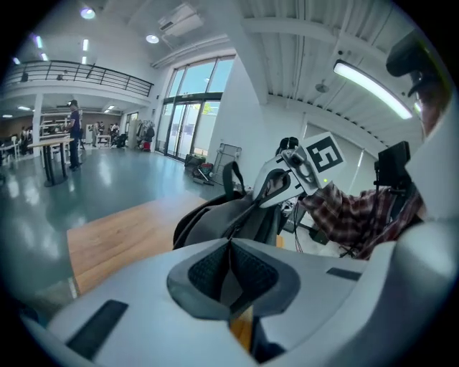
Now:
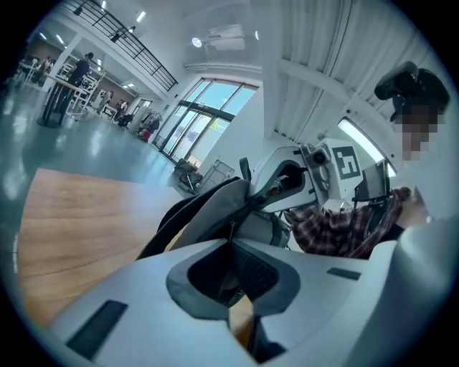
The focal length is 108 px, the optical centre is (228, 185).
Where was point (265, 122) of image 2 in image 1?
[256, 89]
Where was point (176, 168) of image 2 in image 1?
[186, 166]
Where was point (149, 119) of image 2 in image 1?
[142, 129]
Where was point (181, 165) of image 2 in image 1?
[189, 161]
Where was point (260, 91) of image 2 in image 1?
[238, 59]
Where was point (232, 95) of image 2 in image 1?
[211, 73]
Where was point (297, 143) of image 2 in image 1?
[296, 99]
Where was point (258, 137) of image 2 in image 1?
[254, 106]
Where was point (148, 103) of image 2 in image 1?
[135, 115]
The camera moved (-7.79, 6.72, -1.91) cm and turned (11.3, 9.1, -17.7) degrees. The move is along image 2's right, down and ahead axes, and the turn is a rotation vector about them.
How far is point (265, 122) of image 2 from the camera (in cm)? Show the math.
Same point in image 1: (256, 89)
Lens distortion: too large to triangulate
Depth: about 234.9 cm
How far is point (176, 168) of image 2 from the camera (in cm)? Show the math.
Same point in image 1: (186, 166)
Lens distortion: small
Without the rotation = (186, 166) rotated by (-11.3, -9.1, 17.7) degrees = (172, 172)
Parallax in x = 172 - 176 = -4 px, too small to triangulate
Depth: about 335.5 cm
